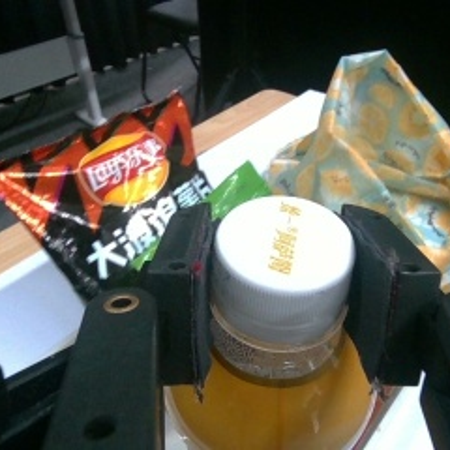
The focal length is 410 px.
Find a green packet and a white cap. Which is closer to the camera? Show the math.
Green packet: pixel (244, 186), depth ≈ 29.0 cm
White cap: pixel (284, 248), depth ≈ 8.9 cm
Comparison: 8.9 < 29.0
Answer: white cap
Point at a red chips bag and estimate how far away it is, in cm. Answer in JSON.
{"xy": [96, 190], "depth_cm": 25.6}
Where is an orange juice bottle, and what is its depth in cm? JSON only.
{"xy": [289, 394], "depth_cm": 9.4}
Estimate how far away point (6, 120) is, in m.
1.906
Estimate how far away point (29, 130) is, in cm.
185.0
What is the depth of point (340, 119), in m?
0.367
